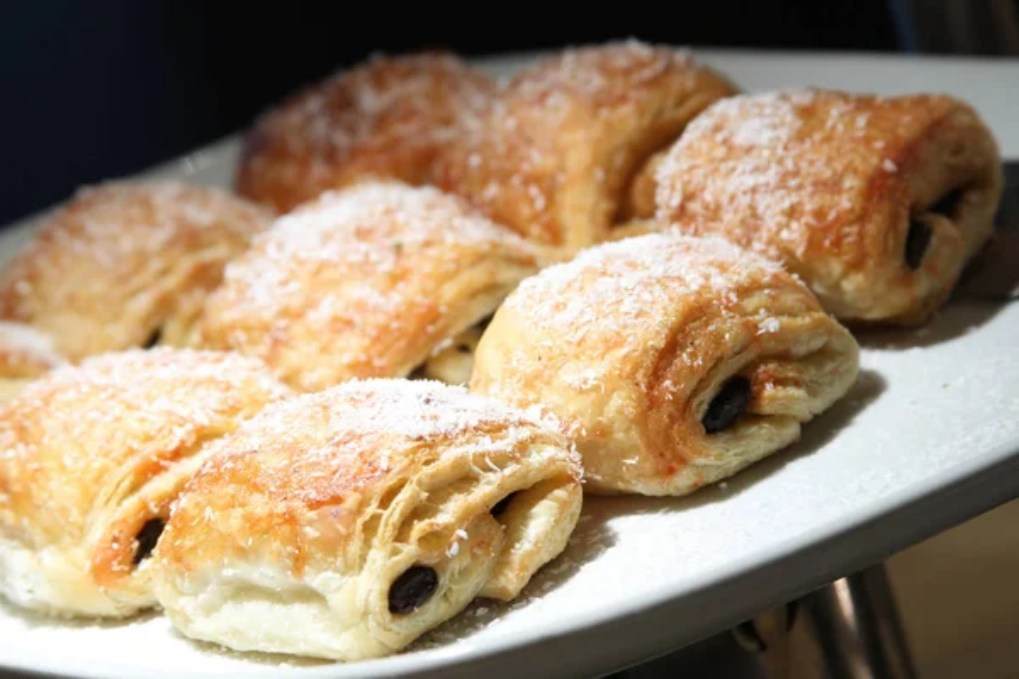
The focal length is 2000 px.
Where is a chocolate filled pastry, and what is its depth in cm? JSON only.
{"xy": [365, 518], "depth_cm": 35.5}
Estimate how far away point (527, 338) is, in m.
0.403
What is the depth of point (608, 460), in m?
0.388
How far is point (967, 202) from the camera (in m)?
0.447
